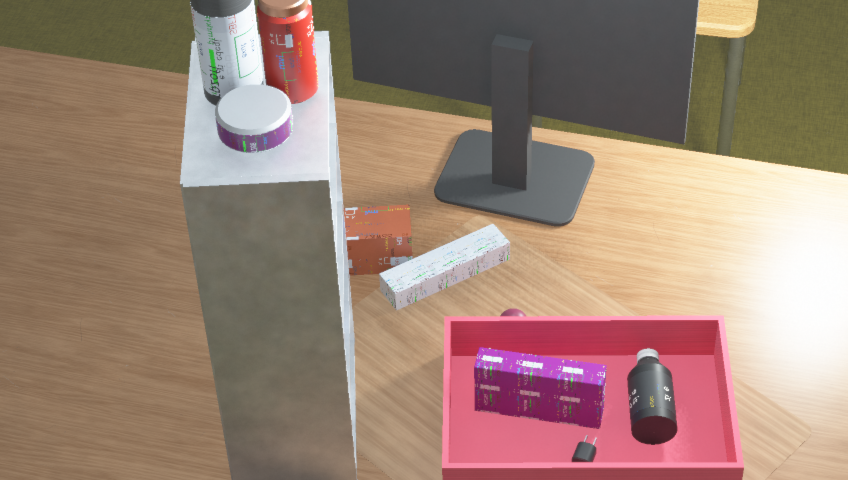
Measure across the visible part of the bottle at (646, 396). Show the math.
Physical span ≈ 5.8 cm
Edges: (629, 398), (673, 394)
Span in pixels = √((673 − 629)² + (398 − 394)²) = 44 px
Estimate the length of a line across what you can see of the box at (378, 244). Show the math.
Physical span ≈ 9.6 cm
Edges: (376, 206), (380, 272)
Span in pixels = √((380 − 376)² + (272 − 206)²) = 66 px
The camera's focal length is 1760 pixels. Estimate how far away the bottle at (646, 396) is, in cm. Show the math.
Distance from the camera = focal length × physical span ÷ span in pixels = 1760 × 5.8 ÷ 44 = 232.0 cm
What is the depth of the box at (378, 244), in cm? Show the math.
Distance from the camera = focal length × physical span ÷ span in pixels = 1760 × 9.6 ÷ 66 = 256.0 cm
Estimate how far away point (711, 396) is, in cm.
239.3
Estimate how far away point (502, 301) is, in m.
2.534
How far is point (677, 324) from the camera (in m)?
2.403
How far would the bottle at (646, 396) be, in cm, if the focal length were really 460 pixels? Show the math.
Distance from the camera = focal length × physical span ÷ span in pixels = 460 × 5.8 ÷ 44 = 60.6 cm
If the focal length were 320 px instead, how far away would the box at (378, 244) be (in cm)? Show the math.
Distance from the camera = focal length × physical span ÷ span in pixels = 320 × 9.6 ÷ 66 = 46.5 cm
